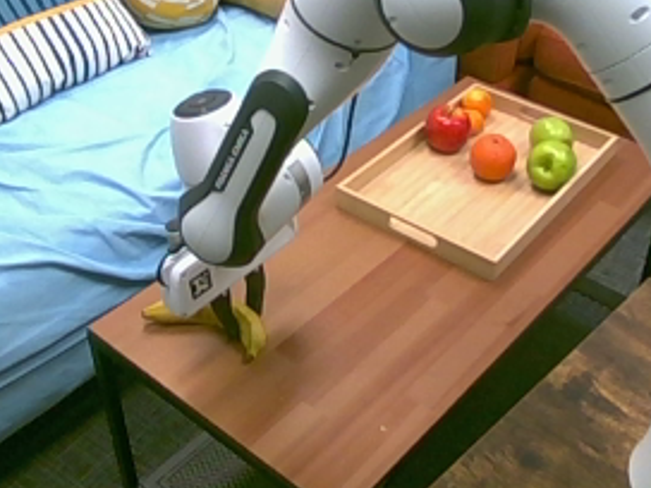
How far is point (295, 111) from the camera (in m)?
0.864
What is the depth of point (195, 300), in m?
1.125
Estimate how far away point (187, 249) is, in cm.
110.9
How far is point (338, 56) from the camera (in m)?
0.853
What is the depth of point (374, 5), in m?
0.816
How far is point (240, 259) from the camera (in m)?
0.967
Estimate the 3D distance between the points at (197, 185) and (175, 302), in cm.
14.9
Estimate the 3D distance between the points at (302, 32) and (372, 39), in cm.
6.5
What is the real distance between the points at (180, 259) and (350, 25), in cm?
41.3
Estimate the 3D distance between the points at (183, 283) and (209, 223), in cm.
17.5
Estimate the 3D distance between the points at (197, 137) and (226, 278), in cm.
21.2
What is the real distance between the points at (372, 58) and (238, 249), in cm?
24.7
